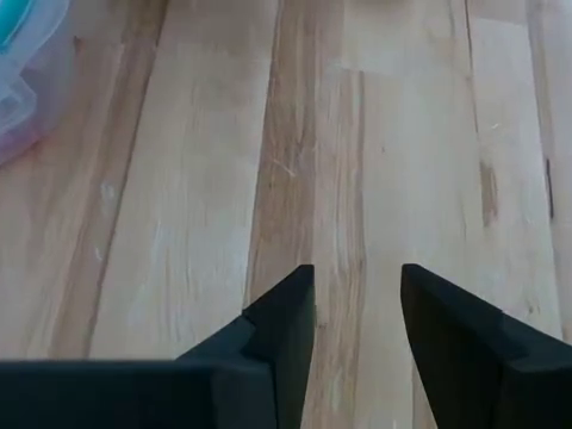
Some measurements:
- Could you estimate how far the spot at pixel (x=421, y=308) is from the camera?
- approx. 8.7 centimeters
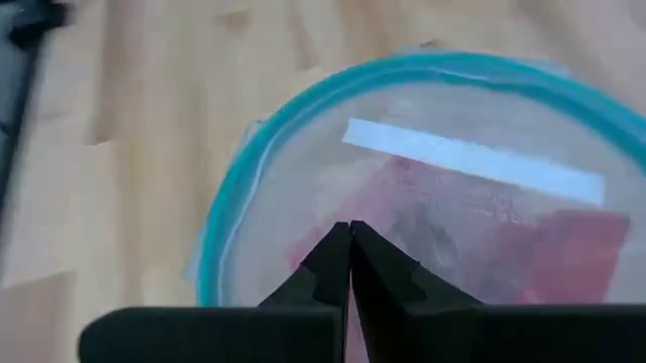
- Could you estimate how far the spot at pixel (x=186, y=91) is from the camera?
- approx. 22.9 centimeters
